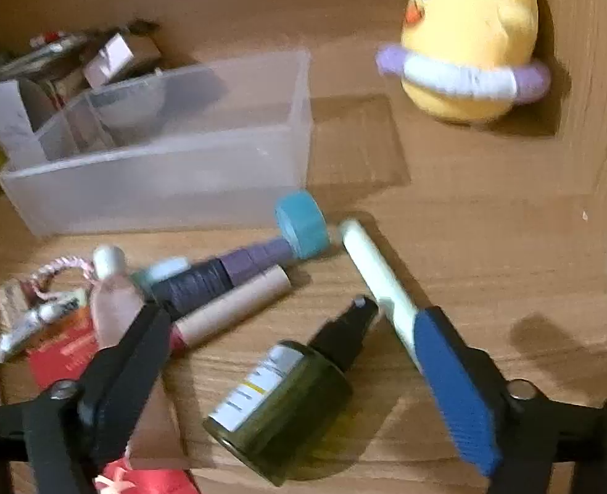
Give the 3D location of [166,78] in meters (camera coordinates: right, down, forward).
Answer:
(-0.136, -0.166, 0.336)

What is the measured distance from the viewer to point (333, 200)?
0.275 m

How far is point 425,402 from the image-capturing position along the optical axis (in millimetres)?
161

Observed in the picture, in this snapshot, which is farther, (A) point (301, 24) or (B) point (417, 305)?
(A) point (301, 24)

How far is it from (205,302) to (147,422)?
75mm

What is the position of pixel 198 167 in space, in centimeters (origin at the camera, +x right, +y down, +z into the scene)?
(-6.6, -4.9, 22.9)

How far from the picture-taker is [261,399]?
0.136 metres

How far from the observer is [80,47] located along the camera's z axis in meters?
0.354

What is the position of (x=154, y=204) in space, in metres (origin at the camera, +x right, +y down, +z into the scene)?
(-0.107, -0.029, 0.257)

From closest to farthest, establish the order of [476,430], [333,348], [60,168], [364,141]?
[476,430], [333,348], [60,168], [364,141]

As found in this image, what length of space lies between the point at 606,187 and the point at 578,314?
0.116 m

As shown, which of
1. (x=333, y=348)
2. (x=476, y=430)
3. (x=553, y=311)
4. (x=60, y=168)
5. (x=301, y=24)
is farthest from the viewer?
(x=301, y=24)

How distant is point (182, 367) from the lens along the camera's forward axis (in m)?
0.194

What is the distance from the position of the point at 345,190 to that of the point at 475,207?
0.097 meters

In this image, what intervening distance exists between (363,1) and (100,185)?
1.099 ft

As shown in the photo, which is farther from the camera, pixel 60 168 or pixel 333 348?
pixel 60 168

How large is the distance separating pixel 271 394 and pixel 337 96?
0.351 meters

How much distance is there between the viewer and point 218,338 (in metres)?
0.204

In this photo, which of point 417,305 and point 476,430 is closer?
point 476,430

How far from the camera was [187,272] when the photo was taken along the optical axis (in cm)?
20.7

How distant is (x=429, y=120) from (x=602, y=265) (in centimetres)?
21.4

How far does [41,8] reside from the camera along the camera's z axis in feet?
1.188

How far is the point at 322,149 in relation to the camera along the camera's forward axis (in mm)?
327
